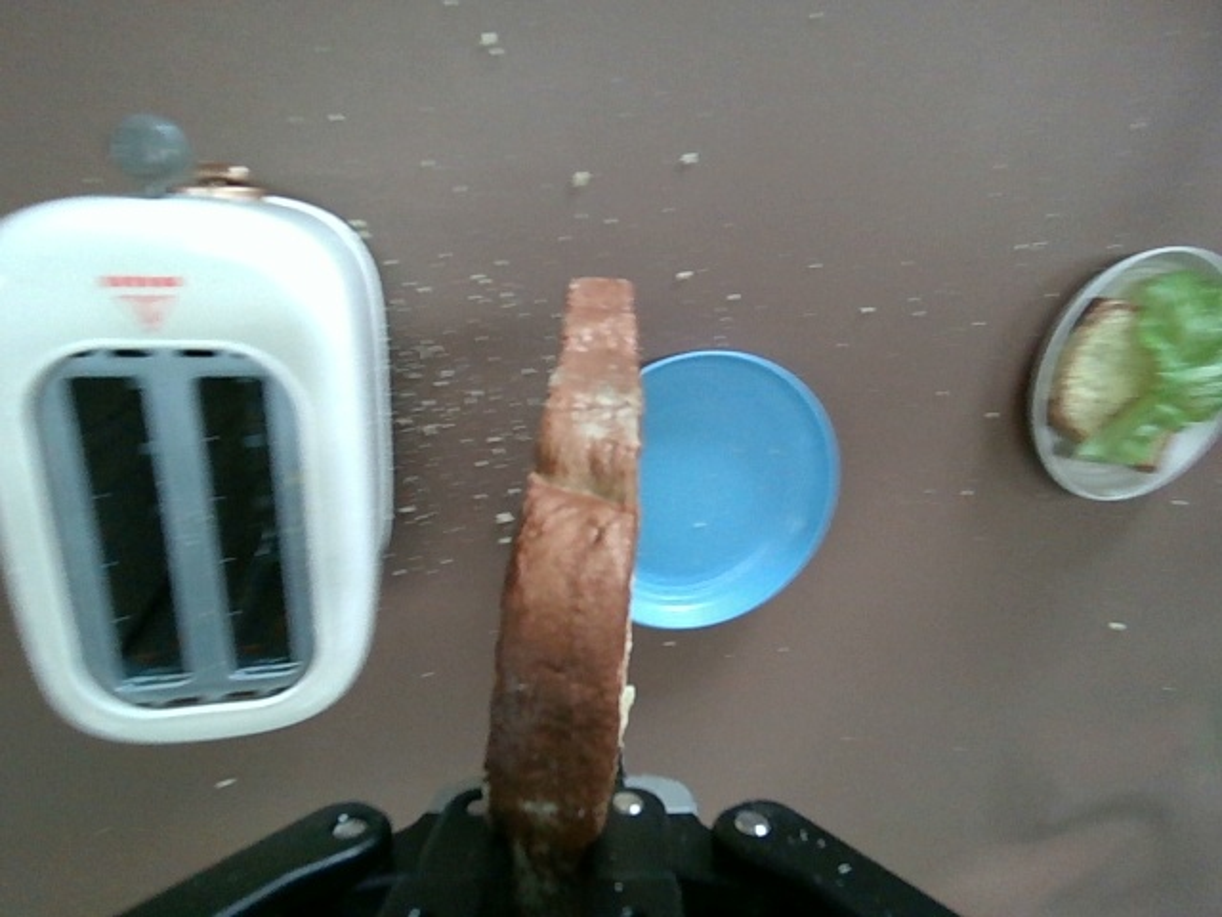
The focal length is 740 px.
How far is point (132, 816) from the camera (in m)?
0.48
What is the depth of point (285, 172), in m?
0.39
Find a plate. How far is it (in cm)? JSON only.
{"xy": [739, 459], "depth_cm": 51.2}
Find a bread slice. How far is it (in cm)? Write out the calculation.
Position in the image: (562, 696)
Endpoints: (505, 590), (628, 602)
Size in pixels = √((628 - 505)² + (602 - 590)²) = 124 px
Real size ≈ 1.6 cm
Depth = focal length · real size / size in pixels = 740 · 1.6 / 124 = 9.5 cm
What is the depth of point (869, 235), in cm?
49.1
